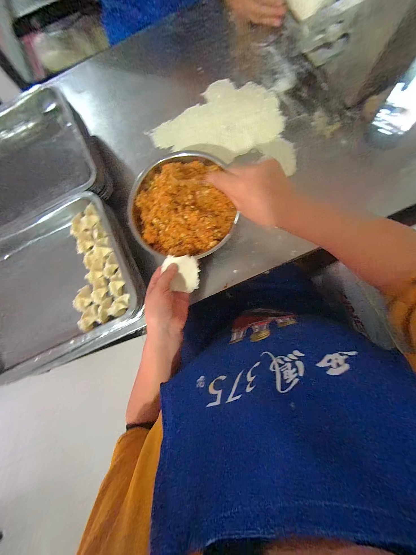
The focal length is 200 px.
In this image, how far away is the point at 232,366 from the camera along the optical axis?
25.8cm

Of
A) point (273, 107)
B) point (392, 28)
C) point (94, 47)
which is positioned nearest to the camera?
point (392, 28)

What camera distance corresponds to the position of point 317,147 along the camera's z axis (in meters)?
0.485

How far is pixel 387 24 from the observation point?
340 millimetres

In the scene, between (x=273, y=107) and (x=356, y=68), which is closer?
(x=356, y=68)

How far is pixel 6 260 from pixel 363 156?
872 millimetres

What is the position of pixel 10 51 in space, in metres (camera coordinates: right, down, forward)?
(-1.024, -1.173, 1.037)

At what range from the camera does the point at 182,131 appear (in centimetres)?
52.6

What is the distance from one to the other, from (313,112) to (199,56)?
1.182 ft

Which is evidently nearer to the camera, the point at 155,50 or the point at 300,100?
the point at 300,100

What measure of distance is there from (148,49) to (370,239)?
2.485 ft

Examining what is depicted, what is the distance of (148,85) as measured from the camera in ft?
1.864

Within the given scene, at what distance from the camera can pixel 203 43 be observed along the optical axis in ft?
1.838

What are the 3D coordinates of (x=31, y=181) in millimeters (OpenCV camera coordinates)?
(-518, -281, 585)

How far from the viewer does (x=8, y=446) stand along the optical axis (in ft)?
1.560

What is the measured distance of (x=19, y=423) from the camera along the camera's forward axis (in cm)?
48.0

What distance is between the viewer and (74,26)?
95.3 cm

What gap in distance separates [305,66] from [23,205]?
820 mm

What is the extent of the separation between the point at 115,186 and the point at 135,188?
0.135 m

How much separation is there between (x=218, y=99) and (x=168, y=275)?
1.622 feet

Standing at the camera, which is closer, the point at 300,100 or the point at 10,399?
the point at 10,399

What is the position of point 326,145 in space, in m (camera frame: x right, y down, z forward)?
(0.288, -0.319, 0.483)

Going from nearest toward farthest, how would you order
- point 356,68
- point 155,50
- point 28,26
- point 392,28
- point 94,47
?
1. point 392,28
2. point 356,68
3. point 155,50
4. point 28,26
5. point 94,47
